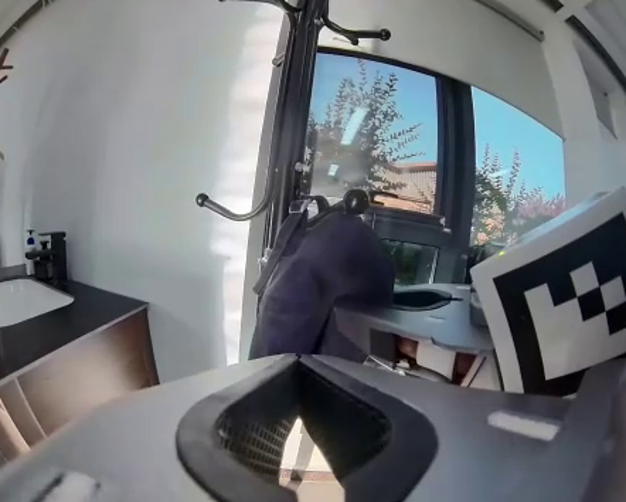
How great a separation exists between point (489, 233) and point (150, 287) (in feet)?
4.26

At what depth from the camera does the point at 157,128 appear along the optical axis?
463 millimetres

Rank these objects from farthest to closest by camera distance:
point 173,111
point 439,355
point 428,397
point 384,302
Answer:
point 173,111 > point 384,302 > point 439,355 > point 428,397

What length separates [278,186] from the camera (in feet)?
0.86

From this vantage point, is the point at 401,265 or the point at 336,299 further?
the point at 401,265

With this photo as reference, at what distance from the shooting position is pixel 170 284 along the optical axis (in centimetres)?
51.0

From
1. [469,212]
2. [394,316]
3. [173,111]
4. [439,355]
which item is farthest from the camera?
[469,212]

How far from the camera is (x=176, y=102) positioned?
0.46 m

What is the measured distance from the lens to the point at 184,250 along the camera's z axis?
0.50m

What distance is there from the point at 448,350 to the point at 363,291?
0.253ft

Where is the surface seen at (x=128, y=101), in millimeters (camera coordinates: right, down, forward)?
(-563, -476, 445)

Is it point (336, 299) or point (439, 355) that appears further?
point (336, 299)

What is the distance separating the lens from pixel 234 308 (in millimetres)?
530

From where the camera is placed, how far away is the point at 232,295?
52.6 centimetres

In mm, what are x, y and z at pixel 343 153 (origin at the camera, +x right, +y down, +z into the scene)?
(122, -378, 794)

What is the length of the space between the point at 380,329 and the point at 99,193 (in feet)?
2.64

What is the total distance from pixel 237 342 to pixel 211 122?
600mm

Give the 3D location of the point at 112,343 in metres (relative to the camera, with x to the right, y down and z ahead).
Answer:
(-0.482, 0.228, 0.367)

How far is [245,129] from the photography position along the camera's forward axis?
0.48 meters

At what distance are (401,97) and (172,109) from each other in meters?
0.89

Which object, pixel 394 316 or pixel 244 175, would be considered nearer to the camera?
pixel 394 316

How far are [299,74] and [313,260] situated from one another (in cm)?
27.1

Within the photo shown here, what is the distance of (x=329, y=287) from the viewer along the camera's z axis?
0.533 feet
